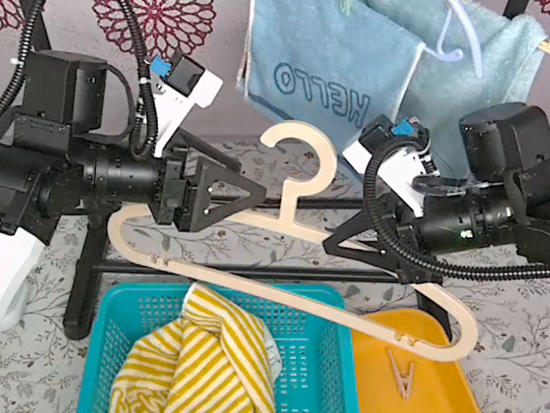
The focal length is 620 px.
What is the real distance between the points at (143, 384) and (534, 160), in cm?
60.7
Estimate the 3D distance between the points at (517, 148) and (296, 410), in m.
0.54
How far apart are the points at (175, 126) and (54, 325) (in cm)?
55.6
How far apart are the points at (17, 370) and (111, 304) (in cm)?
18.9
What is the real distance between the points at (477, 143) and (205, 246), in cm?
62.8
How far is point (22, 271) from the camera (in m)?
0.40
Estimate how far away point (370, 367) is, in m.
0.94
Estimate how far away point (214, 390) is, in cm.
84.0
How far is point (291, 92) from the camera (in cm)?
85.9
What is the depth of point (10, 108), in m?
0.51
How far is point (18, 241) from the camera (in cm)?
44.9
